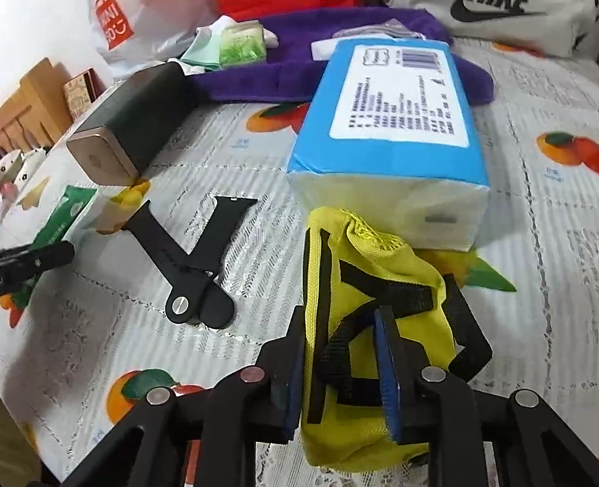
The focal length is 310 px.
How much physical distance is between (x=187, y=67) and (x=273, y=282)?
0.31 m

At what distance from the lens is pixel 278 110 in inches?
10.33

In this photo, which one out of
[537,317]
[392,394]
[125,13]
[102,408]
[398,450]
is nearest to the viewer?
[392,394]

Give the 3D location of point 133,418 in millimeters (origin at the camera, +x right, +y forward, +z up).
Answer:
(-43, 60, -43)

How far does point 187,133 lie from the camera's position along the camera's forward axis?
28.0cm

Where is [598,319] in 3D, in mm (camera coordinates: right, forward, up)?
(156, 103, -43)

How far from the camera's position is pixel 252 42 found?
12.05 inches

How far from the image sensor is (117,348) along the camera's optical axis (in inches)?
6.43

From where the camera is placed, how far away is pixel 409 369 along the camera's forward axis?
78mm

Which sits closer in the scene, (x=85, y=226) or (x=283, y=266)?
(x=283, y=266)

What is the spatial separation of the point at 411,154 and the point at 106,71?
944 mm

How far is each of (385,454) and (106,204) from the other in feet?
0.94

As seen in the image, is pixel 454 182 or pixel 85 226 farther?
pixel 85 226

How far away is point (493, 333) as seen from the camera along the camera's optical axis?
12.1 centimetres

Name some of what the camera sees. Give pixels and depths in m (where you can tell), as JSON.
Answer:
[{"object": "black watch strap", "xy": [195, 267], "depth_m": 0.182}, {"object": "blue tissue pack", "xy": [397, 115], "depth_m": 0.135}, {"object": "small yellow mesh pouch", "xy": [362, 287]}, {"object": "purple towel", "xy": [301, 40], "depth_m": 0.360}]

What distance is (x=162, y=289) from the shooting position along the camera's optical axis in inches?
7.08

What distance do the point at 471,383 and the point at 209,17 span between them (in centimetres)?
59.7

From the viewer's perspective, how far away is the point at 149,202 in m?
0.23
